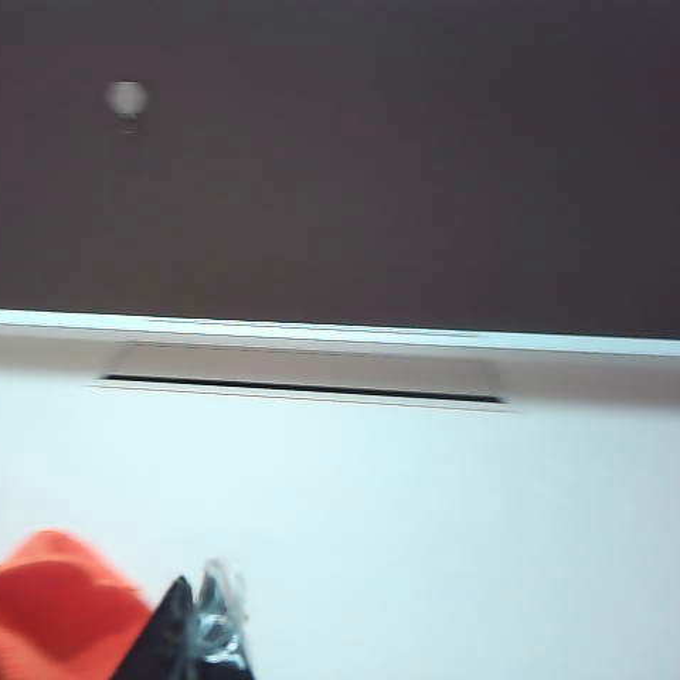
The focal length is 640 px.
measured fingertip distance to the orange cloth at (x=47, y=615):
23 cm
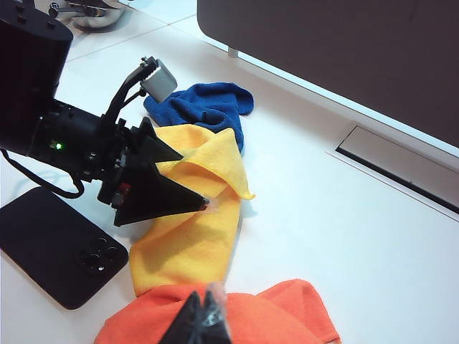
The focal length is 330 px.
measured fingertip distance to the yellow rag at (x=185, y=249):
26 cm
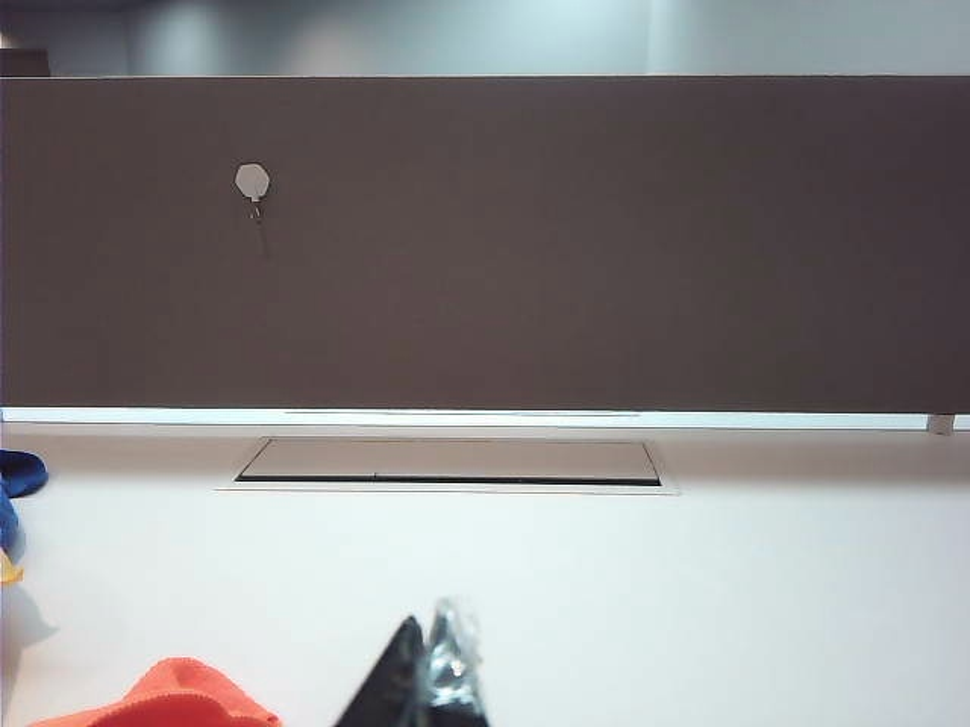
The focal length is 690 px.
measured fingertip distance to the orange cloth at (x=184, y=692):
23 cm
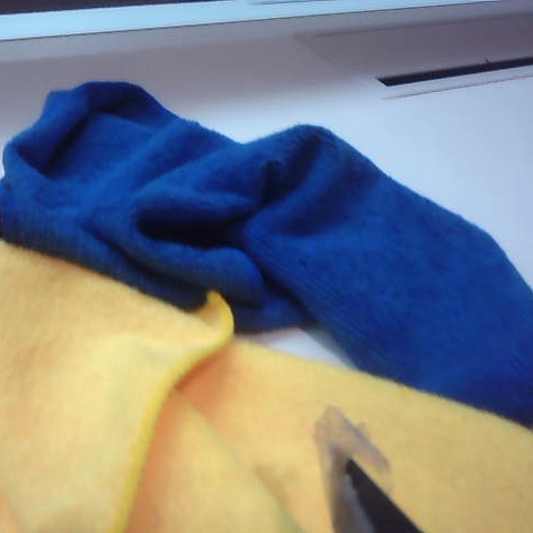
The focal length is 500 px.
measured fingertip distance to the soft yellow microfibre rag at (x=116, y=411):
4 cm
